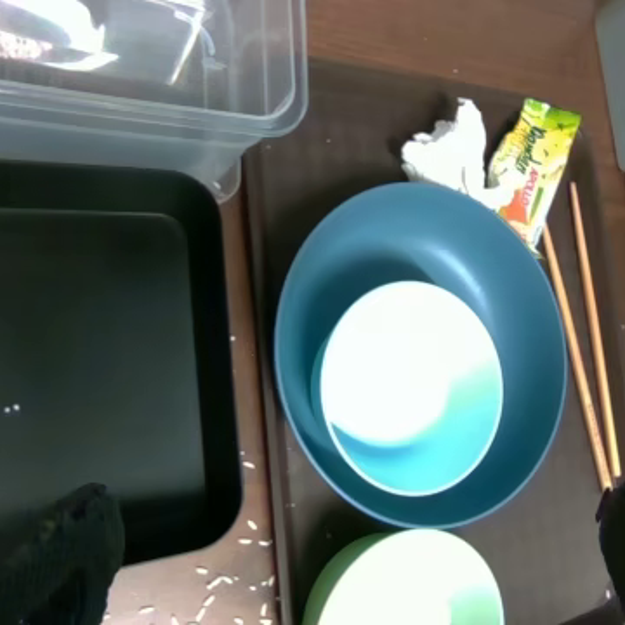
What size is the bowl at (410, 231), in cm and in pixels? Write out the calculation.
Actual size ≈ 20.0 cm
Edge pixels: (419, 184), (419, 526)
Apparent size = 526 − 184 = 342 px
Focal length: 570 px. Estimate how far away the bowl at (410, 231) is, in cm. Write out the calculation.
Depth = focal length × actual size ÷ apparent size = 570 × 20.0 ÷ 342 = 33.3 cm
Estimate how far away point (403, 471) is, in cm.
33.1
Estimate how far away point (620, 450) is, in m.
0.450
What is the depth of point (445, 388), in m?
0.364
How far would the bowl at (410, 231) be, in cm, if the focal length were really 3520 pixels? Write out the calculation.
Depth = focal length × actual size ÷ apparent size = 3520 × 20.0 ÷ 342 = 205.8 cm
